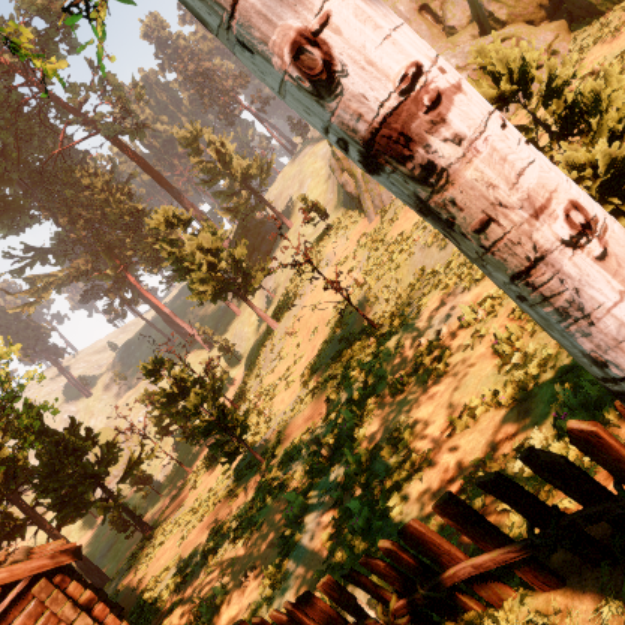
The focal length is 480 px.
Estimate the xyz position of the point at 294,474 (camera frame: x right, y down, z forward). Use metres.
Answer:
(-0.45, 4.60, 14.81)

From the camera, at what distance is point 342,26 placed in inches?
60.2

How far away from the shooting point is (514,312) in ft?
33.1

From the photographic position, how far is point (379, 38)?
1546 millimetres

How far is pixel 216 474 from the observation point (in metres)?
24.1

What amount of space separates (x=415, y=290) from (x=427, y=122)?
1614 cm

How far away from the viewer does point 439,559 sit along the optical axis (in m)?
4.93

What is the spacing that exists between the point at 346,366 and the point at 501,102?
45.6 feet

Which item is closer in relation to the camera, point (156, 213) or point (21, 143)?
point (156, 213)

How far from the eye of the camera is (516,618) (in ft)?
15.2

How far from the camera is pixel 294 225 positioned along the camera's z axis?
53.9 m

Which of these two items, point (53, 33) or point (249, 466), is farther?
point (53, 33)

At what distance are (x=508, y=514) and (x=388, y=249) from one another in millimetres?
17373

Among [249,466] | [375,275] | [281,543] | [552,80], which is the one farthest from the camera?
[375,275]

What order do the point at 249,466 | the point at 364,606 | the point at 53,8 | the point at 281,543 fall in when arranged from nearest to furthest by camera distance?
the point at 364,606
the point at 281,543
the point at 249,466
the point at 53,8

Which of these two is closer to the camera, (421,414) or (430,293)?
(421,414)

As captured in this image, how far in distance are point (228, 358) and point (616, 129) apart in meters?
46.7

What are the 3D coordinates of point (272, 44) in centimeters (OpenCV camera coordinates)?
(-14, -96, 161)

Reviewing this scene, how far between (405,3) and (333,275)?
1777 cm

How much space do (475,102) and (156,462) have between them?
48.9 m

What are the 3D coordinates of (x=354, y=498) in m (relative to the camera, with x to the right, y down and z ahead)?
(0.91, 3.73, 10.41)

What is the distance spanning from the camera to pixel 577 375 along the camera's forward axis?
21.9 feet

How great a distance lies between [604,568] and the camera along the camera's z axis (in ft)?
13.2
